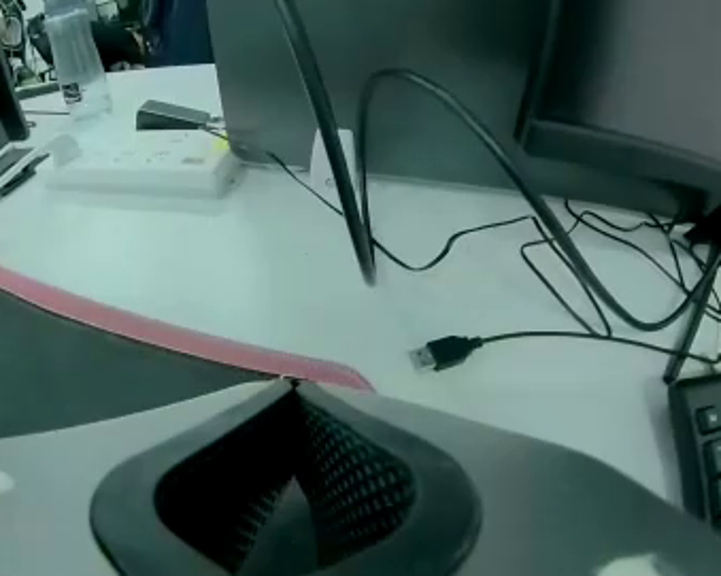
For point (x=118, y=396) versus point (x=258, y=215), closer to the camera is point (x=118, y=396).
Judging by eye, point (x=290, y=115) is 23.6 centimeters from the camera.
Point (x=341, y=22) lies at roughly 17.6 centimeters from the camera.
Of point (x=303, y=196) and point (x=120, y=117), the one in front from the camera's view is point (x=303, y=196).
Judging by eye, point (x=354, y=28) is 17.9 centimeters from the camera.
